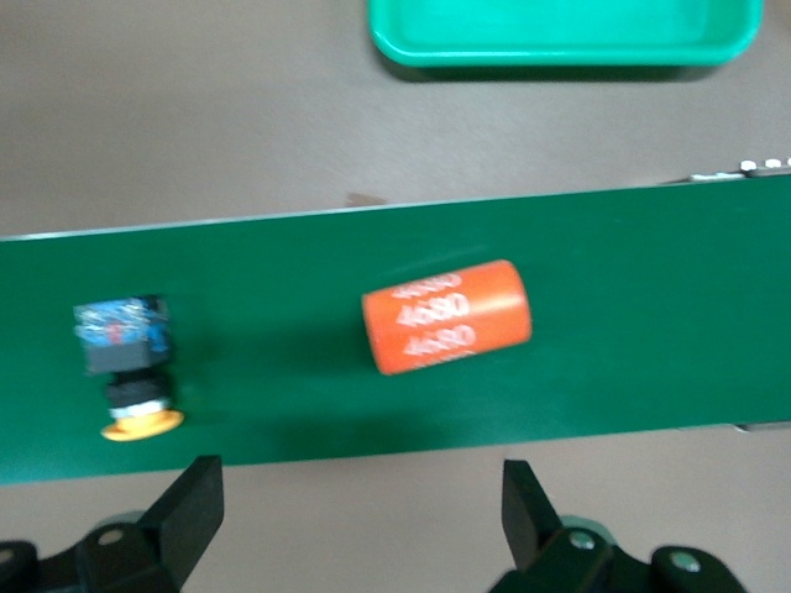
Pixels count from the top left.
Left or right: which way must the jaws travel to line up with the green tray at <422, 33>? Right for the green tray at <422, 33>.
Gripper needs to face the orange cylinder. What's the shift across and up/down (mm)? 34 millimeters to the right and 40 millimeters up should do it.
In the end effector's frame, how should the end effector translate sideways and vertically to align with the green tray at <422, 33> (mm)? To center the green tray at <422, 33> on the tool axis, the gripper moves 29 millimeters to the right and 221 millimeters up.
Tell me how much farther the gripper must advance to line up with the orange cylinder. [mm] 85 millimeters.
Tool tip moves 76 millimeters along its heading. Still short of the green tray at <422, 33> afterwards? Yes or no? Yes
